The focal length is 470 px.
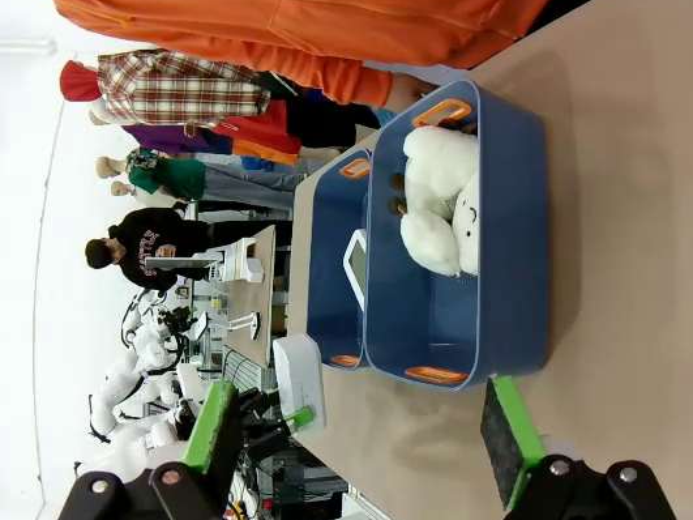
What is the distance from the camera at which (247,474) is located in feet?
6.518

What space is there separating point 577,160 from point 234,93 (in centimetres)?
153.1

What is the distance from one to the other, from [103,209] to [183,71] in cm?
380.3

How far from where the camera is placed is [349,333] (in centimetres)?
73.2

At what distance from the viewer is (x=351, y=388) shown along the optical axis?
30.40 inches

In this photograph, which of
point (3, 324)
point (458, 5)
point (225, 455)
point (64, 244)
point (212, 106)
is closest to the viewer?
point (225, 455)

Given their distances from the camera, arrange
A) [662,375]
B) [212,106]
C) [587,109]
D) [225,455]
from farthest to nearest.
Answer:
[212,106], [587,109], [662,375], [225,455]

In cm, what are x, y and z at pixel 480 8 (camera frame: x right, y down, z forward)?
(15.4, -29.0, 47.6)

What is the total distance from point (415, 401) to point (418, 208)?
0.833 ft

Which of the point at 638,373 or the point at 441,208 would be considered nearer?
the point at 638,373

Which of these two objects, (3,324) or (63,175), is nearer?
(3,324)

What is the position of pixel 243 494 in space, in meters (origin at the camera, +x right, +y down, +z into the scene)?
(-0.484, 1.097, 1.993)

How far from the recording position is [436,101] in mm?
457

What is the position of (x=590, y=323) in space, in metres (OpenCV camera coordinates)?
(0.204, 0.052, 0.357)

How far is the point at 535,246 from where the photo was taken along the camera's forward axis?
391mm

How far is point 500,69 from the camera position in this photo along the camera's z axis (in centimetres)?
48.7

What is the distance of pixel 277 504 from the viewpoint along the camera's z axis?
2.070m

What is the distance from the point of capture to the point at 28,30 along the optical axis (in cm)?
368.4

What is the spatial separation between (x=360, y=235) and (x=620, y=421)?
418mm

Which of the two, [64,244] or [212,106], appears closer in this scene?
[212,106]

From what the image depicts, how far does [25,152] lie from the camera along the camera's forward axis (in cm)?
419.0

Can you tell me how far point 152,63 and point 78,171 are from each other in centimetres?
379.7

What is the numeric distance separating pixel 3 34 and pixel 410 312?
5.364 metres
